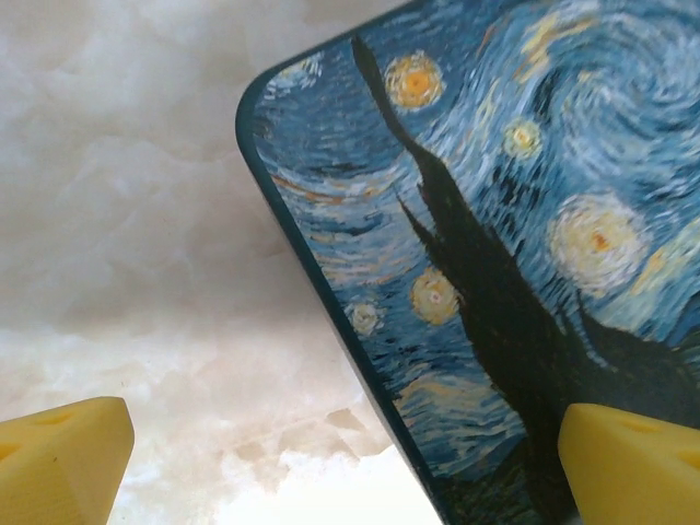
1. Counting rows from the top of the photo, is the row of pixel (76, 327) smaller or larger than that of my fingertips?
smaller
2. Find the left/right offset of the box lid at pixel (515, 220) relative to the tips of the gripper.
0.037 m right
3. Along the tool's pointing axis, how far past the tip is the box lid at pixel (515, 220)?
0.020 m
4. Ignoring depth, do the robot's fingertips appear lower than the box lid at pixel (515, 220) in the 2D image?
yes
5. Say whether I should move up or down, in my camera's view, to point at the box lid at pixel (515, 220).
up
